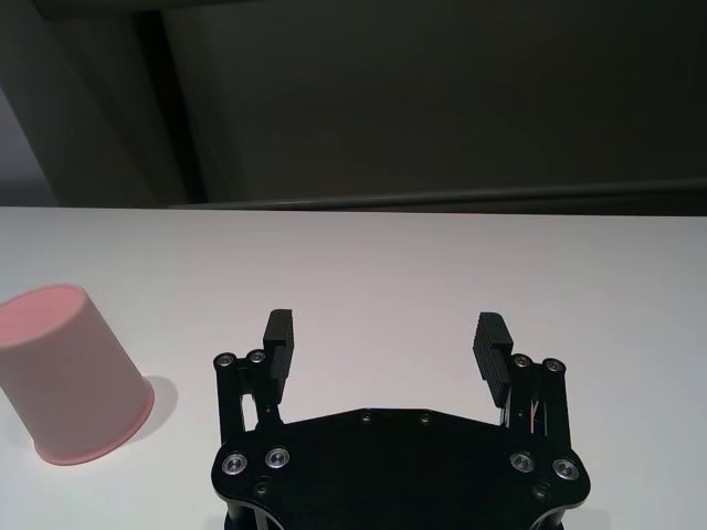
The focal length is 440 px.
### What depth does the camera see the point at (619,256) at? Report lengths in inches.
approximately 14.6 inches

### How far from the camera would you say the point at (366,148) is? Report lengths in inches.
approximately 36.7 inches

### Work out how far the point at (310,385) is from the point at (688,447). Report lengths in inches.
approximately 8.3 inches

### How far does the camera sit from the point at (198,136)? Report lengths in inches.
approximately 37.8 inches

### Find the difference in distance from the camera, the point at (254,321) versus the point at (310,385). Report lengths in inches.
approximately 2.3 inches

